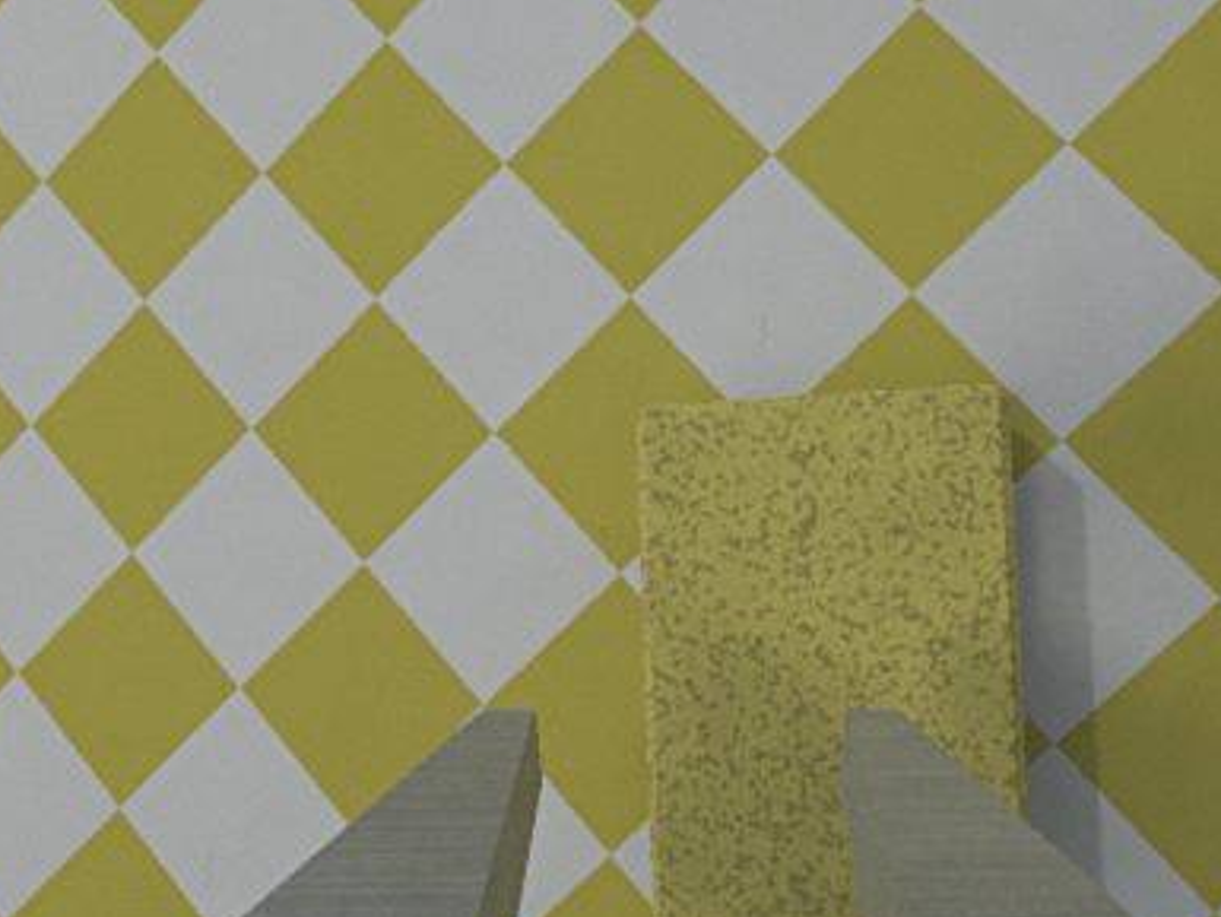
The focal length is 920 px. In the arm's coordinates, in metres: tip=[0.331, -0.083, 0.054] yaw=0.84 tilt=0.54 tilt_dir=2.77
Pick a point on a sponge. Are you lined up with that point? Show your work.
Sponge: pixel (803, 626)
Where the gripper would land: (753, 677)
Error right in the image ≈ 0.009 m
Error up in the image ≈ 0.009 m
Image right, in the arm's axes = (cos(yaw), sin(yaw)) = (cos(0.84), sin(0.84)) = (0.667, 0.745)
Image up, in the arm's axes = (-sin(yaw), cos(yaw)) = (-0.745, 0.667)
Move = error right · image right + error up · image up = 0.009 · (0.667, 0.745) + 0.009 · (-0.745, 0.667) = (-0.001, 0.013) m
Goal = tip + move = (0.331, -0.083) + (-0.001, 0.013) = (0.330, -0.070) m
Distance to move = √((-0.001)² + 0.013²) = 0.013 m
Lined up (within 0.02 m)? 0.013 < 0.02, so yes
